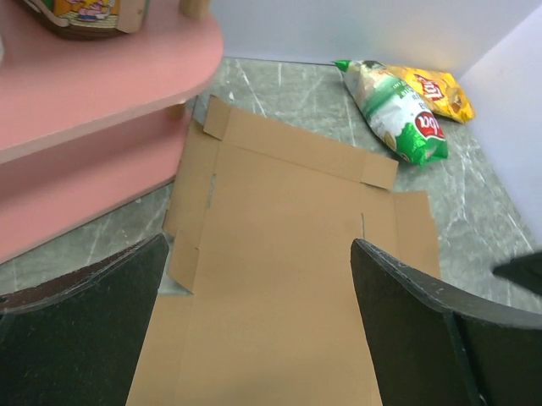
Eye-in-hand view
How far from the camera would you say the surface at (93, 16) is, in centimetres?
Somewhere near 26.4 cm.
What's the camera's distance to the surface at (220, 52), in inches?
I'd estimate 13.2 in.
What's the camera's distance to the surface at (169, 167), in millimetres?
444 mm from the camera.
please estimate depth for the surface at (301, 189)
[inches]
I'd estimate 21.3 in.
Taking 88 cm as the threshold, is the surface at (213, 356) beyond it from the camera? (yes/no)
No.
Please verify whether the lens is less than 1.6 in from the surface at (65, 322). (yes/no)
No.
